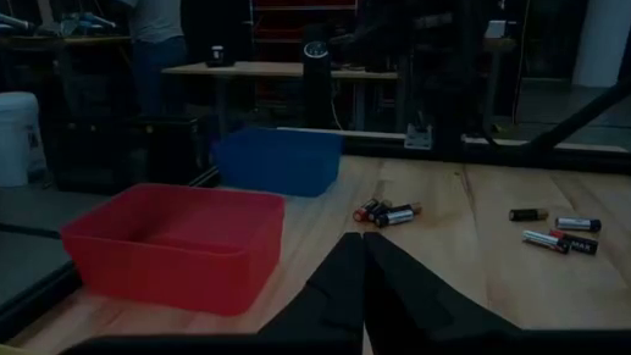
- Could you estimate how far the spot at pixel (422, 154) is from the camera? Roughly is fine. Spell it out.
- seventy-five centimetres
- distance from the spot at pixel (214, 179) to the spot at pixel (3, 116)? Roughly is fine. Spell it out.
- two hundred ninety-two centimetres
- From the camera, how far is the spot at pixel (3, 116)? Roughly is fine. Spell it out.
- two hundred seventy-five centimetres
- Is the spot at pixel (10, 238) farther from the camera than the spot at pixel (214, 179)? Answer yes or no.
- yes
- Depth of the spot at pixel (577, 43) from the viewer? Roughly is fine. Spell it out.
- four hundred sixteen centimetres
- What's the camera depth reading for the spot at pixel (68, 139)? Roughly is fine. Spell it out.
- two hundred eighty-one centimetres
